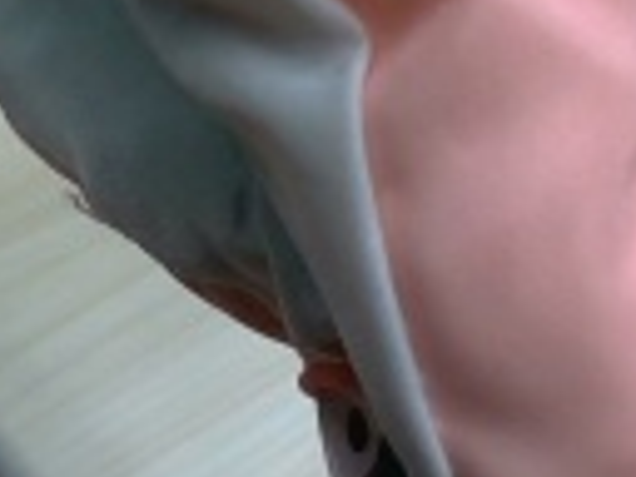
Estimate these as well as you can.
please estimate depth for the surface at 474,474 6.6 centimetres.
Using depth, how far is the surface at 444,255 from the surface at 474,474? 1.5 centimetres.
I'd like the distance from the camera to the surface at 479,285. 6.2 centimetres.
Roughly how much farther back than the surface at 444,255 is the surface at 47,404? 24.1 centimetres.
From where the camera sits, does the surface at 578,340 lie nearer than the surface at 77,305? Yes.
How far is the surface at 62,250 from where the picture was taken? 33.4 centimetres.
